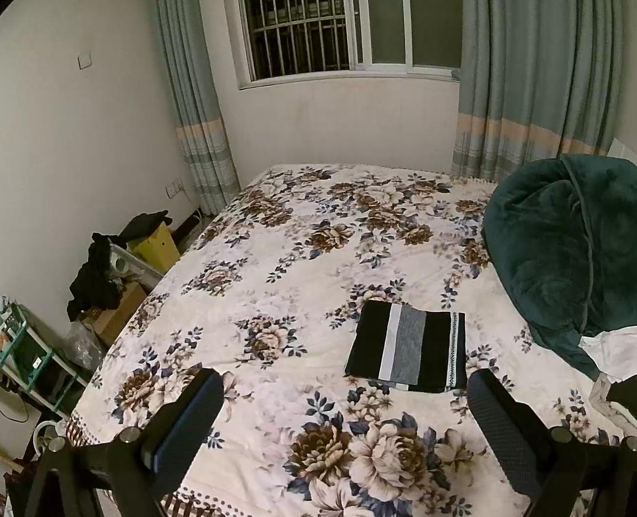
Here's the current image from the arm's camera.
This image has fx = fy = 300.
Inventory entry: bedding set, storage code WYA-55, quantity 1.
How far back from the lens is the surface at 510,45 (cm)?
About 97.7 cm.
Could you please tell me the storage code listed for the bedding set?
WYA-55
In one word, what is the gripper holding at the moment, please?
Nothing
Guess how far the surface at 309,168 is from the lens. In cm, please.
About 162.9 cm.
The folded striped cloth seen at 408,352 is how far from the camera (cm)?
About 67.1 cm.
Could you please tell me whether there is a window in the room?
Yes, there is a window in the wall behind the bed.
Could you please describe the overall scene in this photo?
The photo shows a bedroom with a bed covered in a floral sheet, with a folded striped cloth and a bunched-up dark green blanket on it. Behind the bed is a window with curtains on both sides, and assorted items are piled on the floor to the left. Two dark gripper fingers are visible at the bottom of the view.
